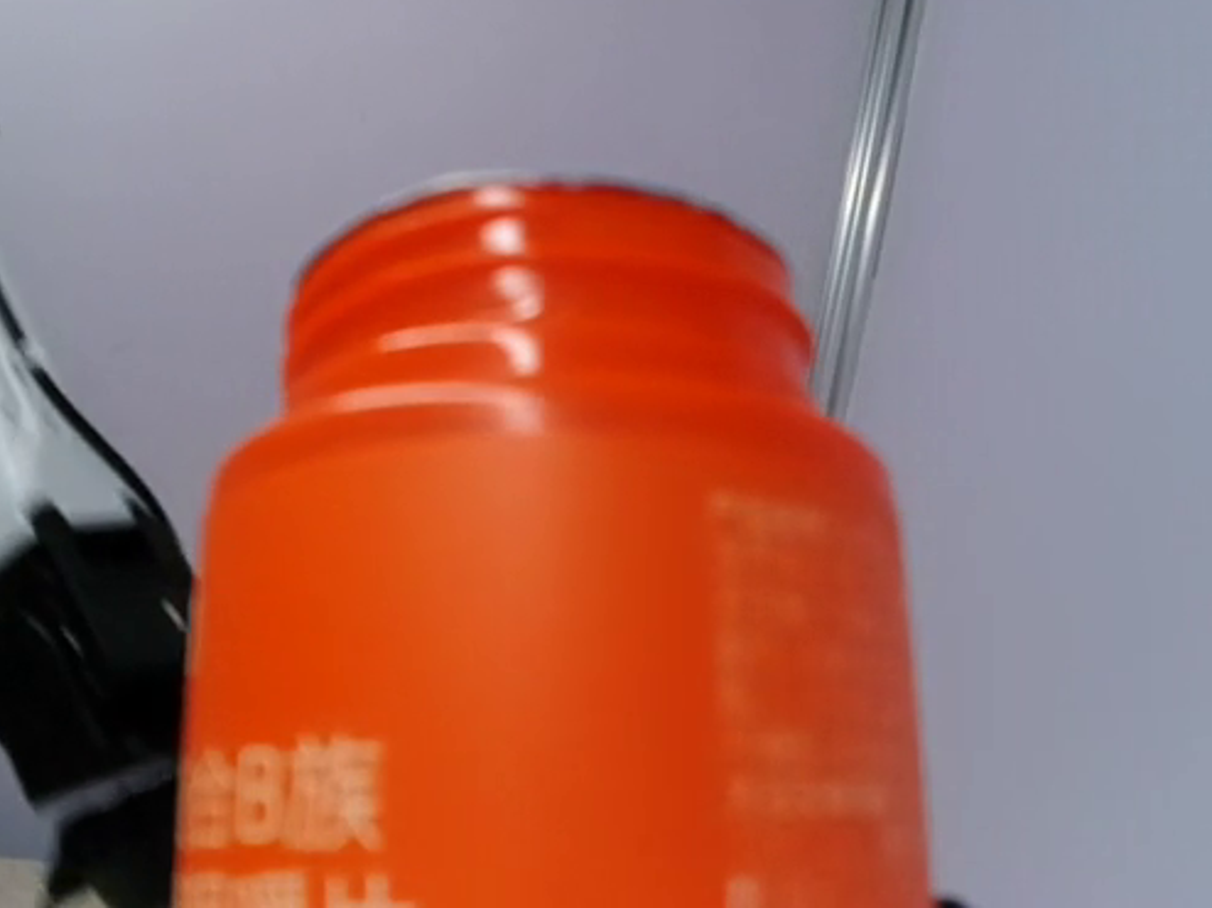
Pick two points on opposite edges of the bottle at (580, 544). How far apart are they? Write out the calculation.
Physical span ≈ 4.6 cm
Endpoints: (204, 544), (896, 544)
Apparent span = 896 - 204 = 692 px
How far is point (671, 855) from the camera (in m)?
0.060
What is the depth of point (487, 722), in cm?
6.3
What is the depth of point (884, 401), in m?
0.967
